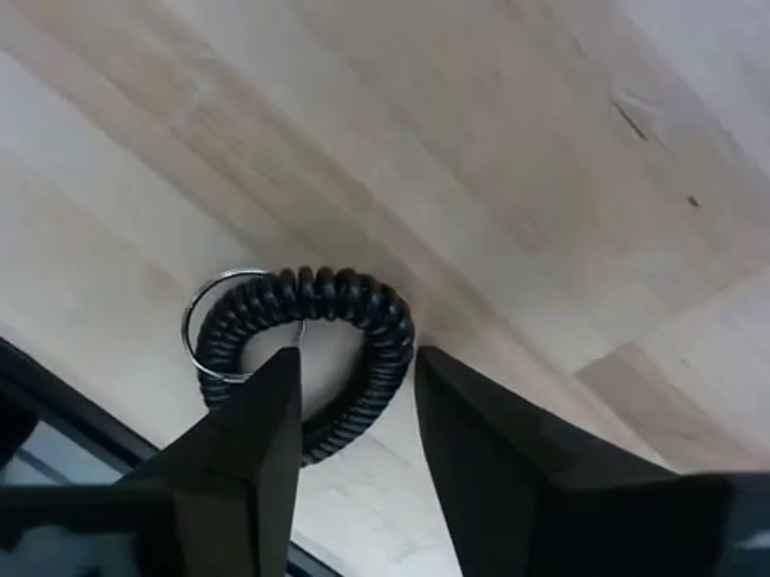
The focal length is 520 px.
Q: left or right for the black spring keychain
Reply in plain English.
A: That's left.
